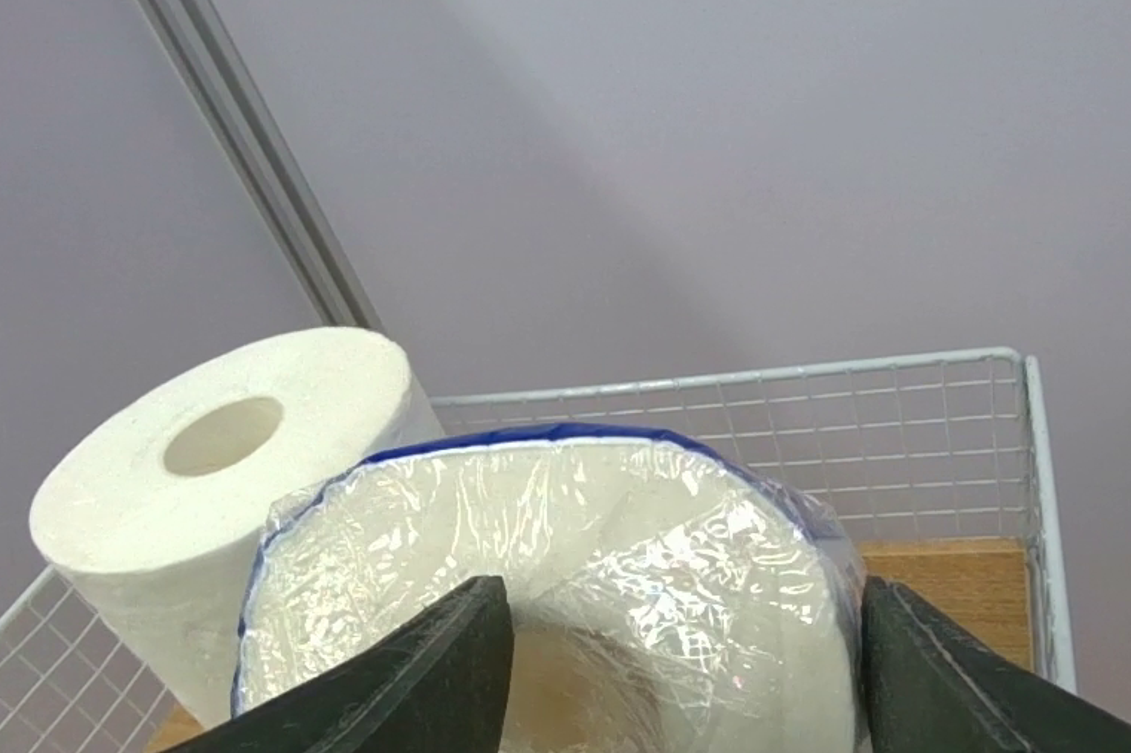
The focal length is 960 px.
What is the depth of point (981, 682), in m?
0.098
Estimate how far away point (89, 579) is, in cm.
23.3
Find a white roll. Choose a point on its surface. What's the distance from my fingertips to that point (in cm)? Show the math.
Where the fingertips would meet: pixel (680, 601), depth ≈ 14.9 cm
White roll: pixel (152, 504), depth ≈ 24.8 cm
Ahead = object depth − fingertip depth = 24.8 − 14.9 = 9.9 cm
Right of the fingertips ≈ -13.8 cm
Down from the fingertips ≈ -1.4 cm
Total distance = √(ahead² + right² + down²) = √(9.9² + (-13.8)² + (-1.4)²) = 17.0 cm
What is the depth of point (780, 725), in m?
0.137
